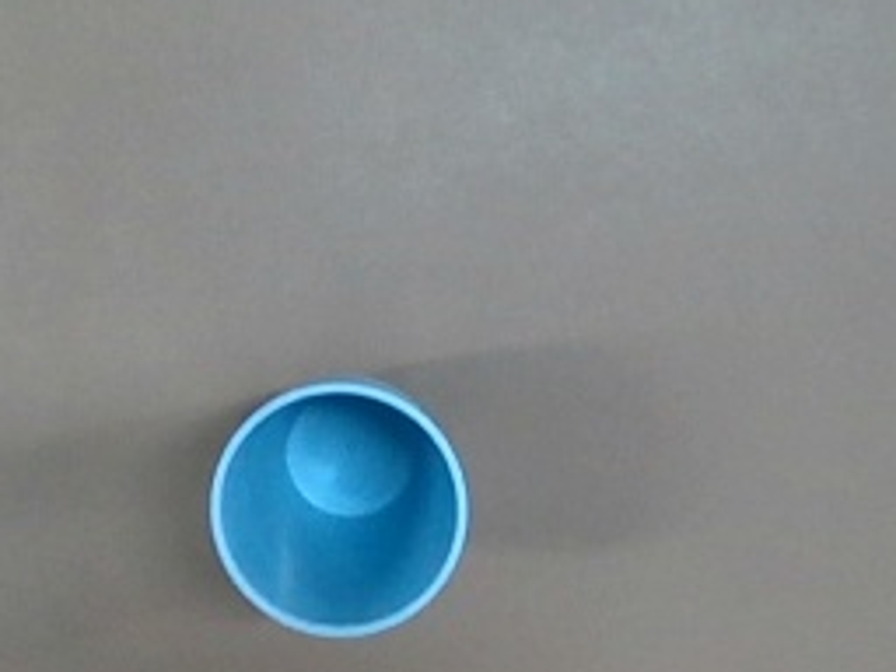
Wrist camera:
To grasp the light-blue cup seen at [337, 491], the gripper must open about 8.3 centimetres.
